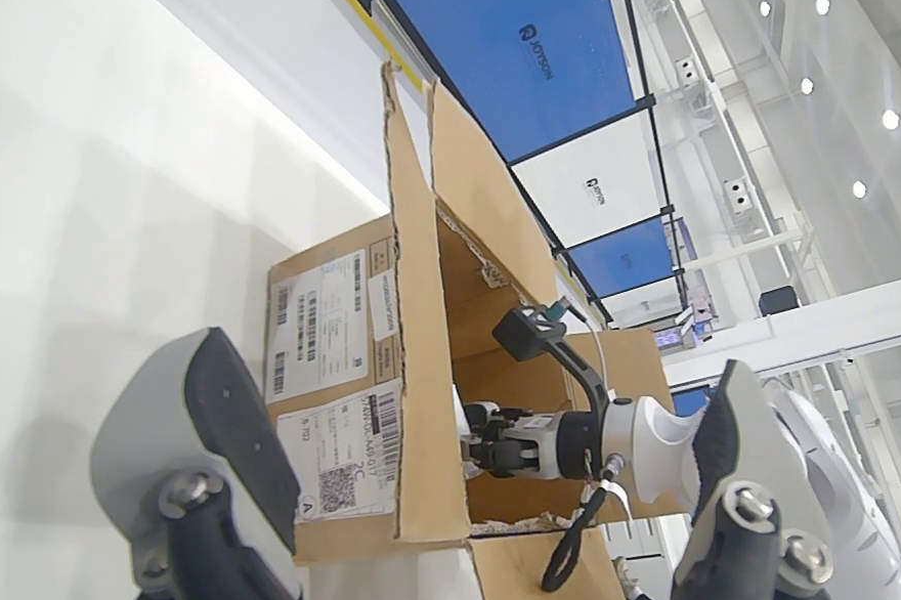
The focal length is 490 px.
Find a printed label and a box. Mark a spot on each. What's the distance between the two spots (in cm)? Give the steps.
Printed label: at (343, 447), depth ≈ 31.7 cm
Box: at (375, 380), depth ≈ 32.1 cm
Gap in the image plane ≈ 4.8 cm
Depth gap = 32.1 - 31.7 = 0.4 cm
Distance = sqrt(gap in the image plane^2 + depth gap^2) = sqrt(4.8^2 + 0.4^2) = 4.8 cm
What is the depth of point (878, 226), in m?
5.26
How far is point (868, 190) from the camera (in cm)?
528.8
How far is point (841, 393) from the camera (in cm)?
611.6
